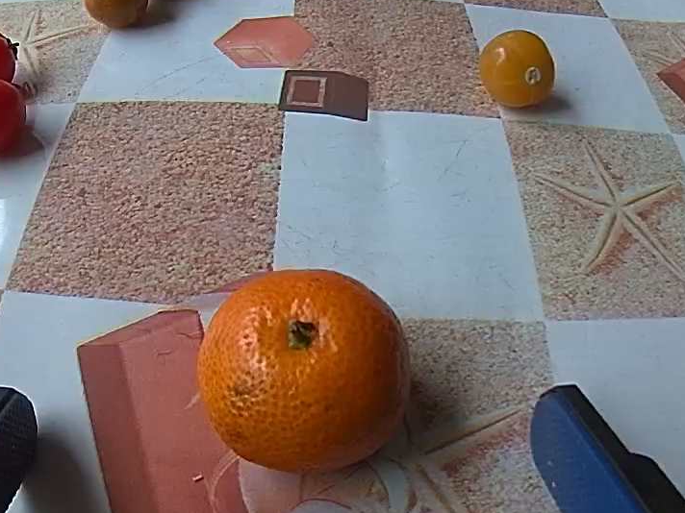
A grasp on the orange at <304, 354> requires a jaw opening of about 3.5 centimeters.
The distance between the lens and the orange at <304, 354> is 9.1 centimeters.
